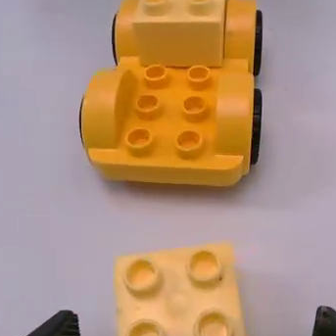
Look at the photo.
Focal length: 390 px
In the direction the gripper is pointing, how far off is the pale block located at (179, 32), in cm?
7.7 centimeters

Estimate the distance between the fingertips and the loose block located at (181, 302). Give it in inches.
0.3 inches

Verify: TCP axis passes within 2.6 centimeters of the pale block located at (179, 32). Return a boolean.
false

